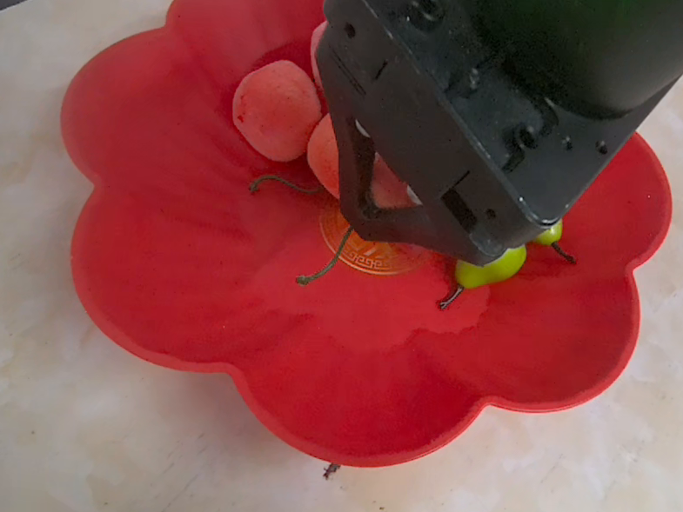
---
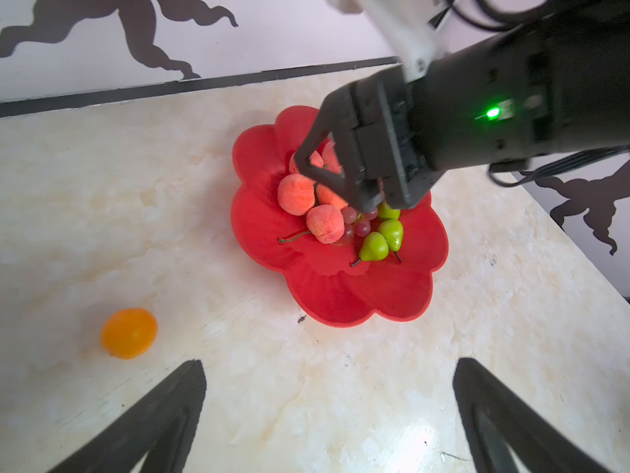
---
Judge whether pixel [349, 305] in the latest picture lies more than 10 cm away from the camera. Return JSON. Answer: {"answer": true}
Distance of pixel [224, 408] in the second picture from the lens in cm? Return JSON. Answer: {"answer_cm": 21.3}
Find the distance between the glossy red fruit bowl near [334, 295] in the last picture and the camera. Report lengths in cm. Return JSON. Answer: {"answer_cm": 26.4}
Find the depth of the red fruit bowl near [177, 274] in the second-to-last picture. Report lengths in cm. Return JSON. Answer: {"answer_cm": 24.7}
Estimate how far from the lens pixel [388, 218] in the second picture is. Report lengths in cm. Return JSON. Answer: {"answer_cm": 32.1}
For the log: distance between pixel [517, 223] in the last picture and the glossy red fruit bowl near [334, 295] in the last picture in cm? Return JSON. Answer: {"answer_cm": 42.5}
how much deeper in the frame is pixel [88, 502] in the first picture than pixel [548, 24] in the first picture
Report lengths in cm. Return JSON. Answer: {"answer_cm": 11.0}
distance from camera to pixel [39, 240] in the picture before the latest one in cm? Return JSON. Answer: {"answer_cm": 28.5}
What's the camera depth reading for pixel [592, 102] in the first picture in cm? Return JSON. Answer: {"answer_cm": 12.3}
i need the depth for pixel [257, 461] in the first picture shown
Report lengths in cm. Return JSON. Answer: {"answer_cm": 23.4}
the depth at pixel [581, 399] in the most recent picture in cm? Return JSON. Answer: {"answer_cm": 34.5}
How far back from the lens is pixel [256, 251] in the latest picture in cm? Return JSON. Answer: {"answer_cm": 22.7}
